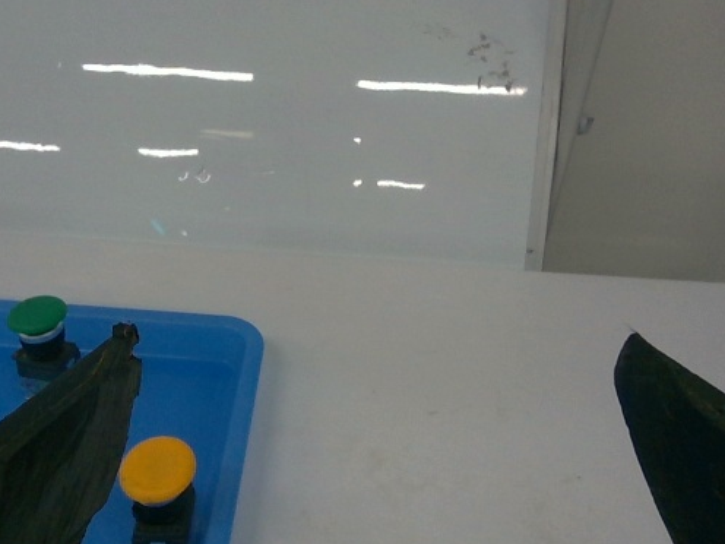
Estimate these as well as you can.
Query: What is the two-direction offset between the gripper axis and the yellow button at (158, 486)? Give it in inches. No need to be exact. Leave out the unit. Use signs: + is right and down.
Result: -4, 8
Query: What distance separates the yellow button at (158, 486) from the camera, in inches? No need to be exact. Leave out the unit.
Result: 11
